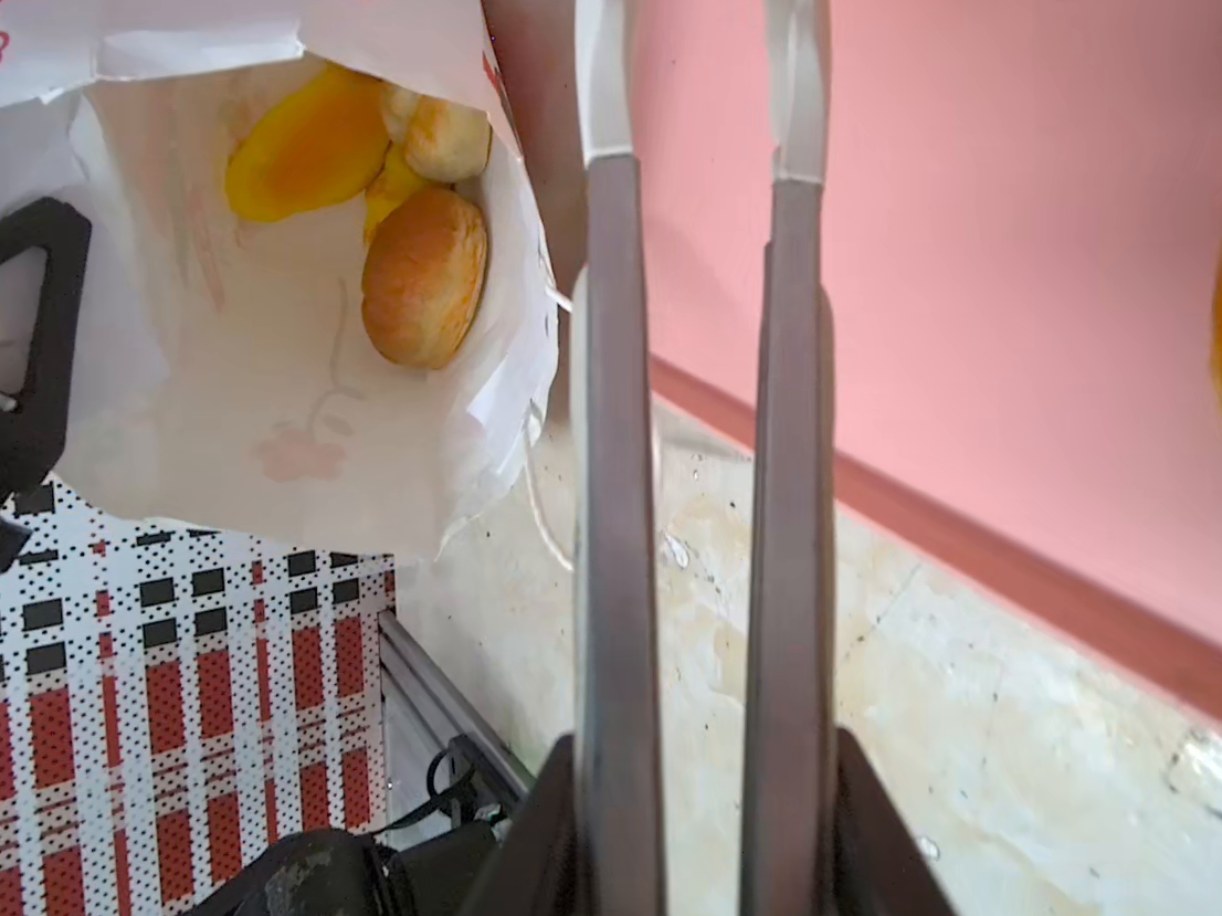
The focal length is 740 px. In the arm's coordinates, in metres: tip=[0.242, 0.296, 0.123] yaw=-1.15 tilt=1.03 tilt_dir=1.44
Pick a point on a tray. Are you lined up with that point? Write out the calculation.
Tray: pixel (997, 171)
Going straight down, the gripper lands at: (1087, 617)
Gap right in the picture ≈ -0.022 m
Gap up in the picture ≈ 0.091 m
Picture right, in the arm's axes = (cos(yaw), sin(yaw)) = (cos(-1.15), sin(-1.15)) = (0.408, -0.913)
Picture up, in the arm's axes = (-sin(yaw), cos(yaw)) = (0.913, 0.408)
Move = gap right · picture right + gap up · picture up = -0.022 · (0.408, -0.913) + 0.091 · (0.913, 0.408) = (0.074, 0.057) m
New position = tip + move = (0.242, 0.296) + (0.074, 0.057) = (0.316, 0.353) m
Length of the move = √(0.074² + 0.057²) = 0.093 m
Lined up (within 0.02 m)? 0.093 ≥ 0.02, so no
